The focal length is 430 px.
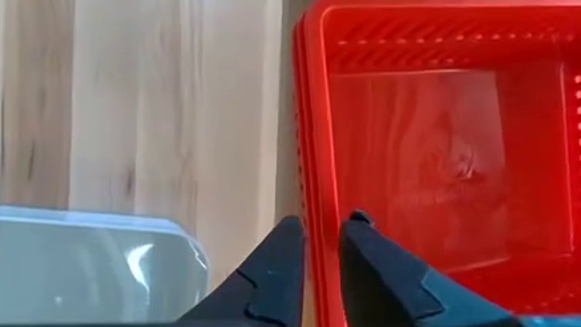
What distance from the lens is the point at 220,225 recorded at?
0.32m

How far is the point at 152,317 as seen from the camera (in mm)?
312

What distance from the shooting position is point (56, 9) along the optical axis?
289 millimetres

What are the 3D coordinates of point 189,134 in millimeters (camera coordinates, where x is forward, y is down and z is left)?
(316, -21, 75)

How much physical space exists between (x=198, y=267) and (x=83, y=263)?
81 millimetres

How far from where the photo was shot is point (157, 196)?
311mm

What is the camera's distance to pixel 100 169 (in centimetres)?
30.0

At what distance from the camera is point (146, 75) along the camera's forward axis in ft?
1.01

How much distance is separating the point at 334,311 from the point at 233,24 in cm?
25.8

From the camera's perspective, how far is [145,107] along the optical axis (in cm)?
30.7

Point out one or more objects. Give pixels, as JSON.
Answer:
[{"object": "red basket", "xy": [475, 158]}]

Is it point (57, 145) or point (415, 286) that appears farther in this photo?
point (57, 145)

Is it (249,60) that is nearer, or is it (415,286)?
(415,286)

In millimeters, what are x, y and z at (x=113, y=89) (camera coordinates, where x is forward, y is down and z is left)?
(301, -52, 125)

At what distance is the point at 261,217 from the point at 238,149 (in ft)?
0.18

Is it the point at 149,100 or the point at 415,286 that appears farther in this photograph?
the point at 149,100

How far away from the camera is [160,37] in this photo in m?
0.31
